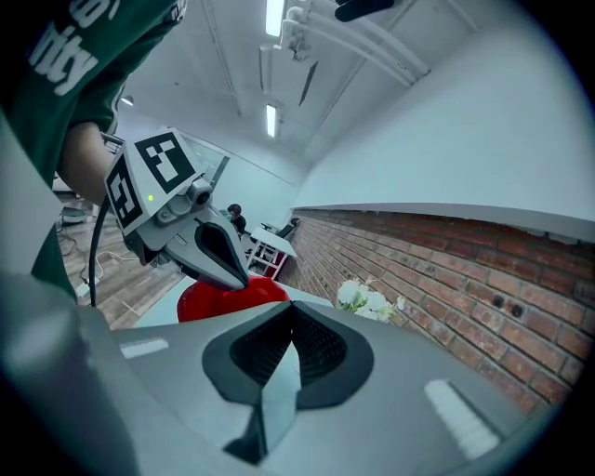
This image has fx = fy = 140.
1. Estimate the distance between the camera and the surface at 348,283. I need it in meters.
Around 0.33 metres
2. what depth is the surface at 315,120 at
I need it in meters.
Around 2.35 metres
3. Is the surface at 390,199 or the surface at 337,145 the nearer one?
The surface at 390,199
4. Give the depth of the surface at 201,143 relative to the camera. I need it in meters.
Around 3.40 metres
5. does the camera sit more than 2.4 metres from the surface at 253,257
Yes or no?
No
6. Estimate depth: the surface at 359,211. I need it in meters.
Around 1.11 metres
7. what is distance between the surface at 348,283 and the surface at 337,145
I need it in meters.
Around 2.80 metres
